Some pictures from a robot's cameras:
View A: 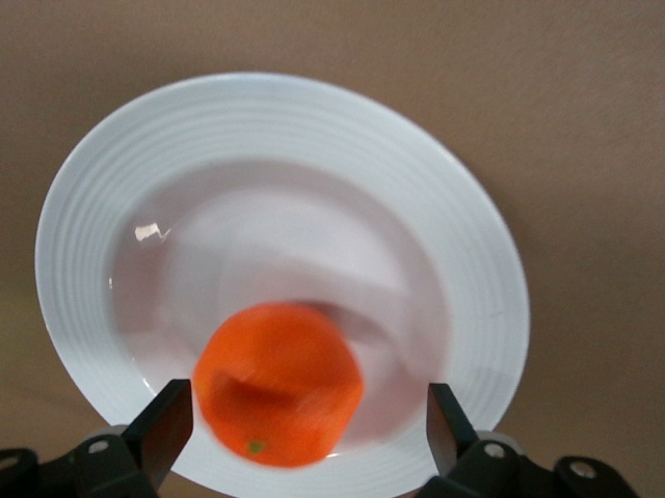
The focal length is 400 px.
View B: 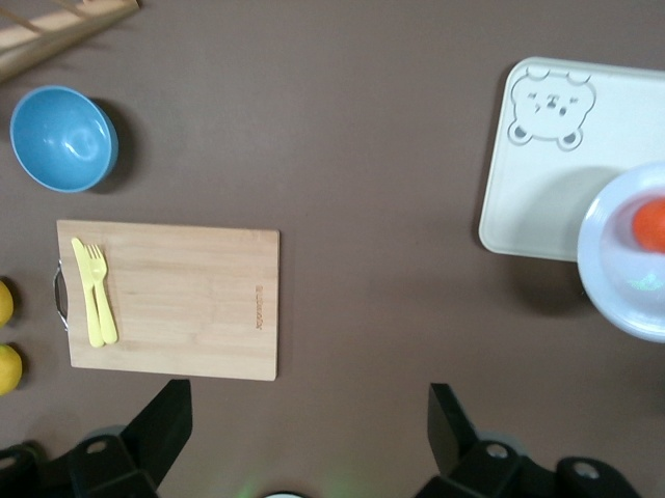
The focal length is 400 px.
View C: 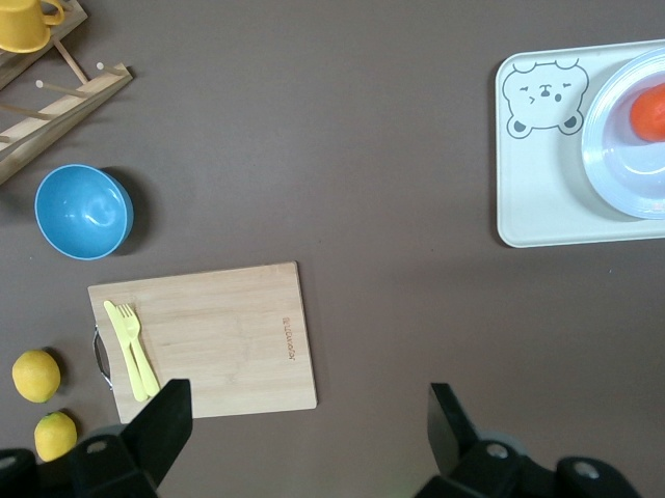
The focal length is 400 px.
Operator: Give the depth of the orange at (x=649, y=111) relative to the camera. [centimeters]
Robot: 51 cm
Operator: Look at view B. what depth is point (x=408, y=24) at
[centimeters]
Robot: 53 cm
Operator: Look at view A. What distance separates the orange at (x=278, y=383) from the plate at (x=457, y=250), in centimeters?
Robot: 8 cm
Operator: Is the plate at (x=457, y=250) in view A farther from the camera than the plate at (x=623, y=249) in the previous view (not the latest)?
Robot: no
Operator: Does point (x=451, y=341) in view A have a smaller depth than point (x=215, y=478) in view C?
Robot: yes
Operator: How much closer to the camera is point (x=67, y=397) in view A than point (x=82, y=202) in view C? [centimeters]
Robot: 34 cm
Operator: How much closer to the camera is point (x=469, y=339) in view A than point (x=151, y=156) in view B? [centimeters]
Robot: 41 cm
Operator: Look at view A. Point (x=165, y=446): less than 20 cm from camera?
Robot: yes
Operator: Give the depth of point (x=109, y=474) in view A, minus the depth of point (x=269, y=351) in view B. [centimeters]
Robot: -54 cm
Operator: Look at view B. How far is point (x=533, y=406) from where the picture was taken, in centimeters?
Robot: 64 cm
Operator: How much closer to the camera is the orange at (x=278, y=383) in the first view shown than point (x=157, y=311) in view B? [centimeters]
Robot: 47 cm
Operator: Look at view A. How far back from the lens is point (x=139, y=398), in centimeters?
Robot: 21 cm
